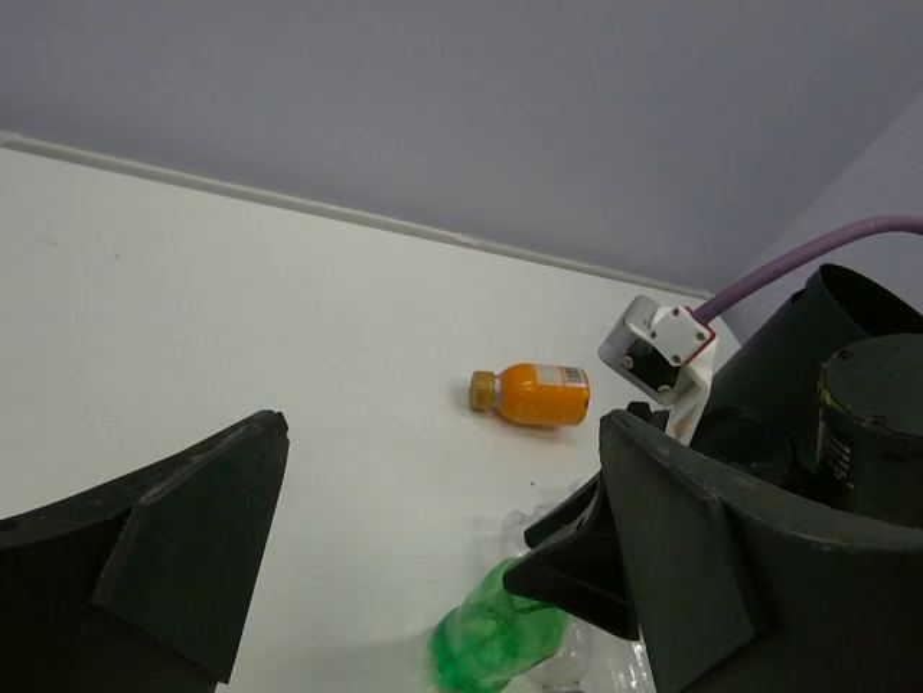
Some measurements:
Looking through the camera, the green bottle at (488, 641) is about 358 mm away.
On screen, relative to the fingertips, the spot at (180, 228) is higher.
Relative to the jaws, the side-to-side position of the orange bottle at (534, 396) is 76 mm to the right.
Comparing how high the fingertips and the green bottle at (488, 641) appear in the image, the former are higher.
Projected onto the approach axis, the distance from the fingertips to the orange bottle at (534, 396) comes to 242 mm.
